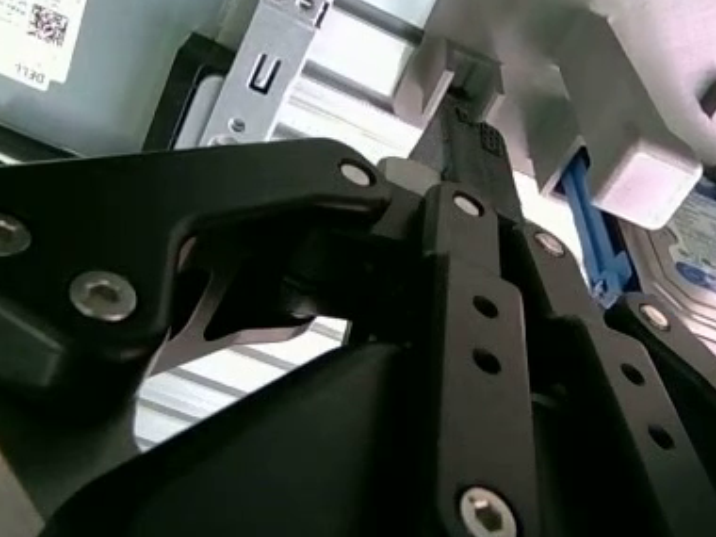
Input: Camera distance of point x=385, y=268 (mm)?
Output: 115 millimetres
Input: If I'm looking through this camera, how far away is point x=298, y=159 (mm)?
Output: 114 millimetres
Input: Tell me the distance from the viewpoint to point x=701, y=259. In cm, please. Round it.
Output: 30 centimetres
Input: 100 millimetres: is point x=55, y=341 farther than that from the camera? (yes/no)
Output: No
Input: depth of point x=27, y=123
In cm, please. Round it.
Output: 23 centimetres
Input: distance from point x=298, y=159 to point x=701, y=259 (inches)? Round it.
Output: 10 inches
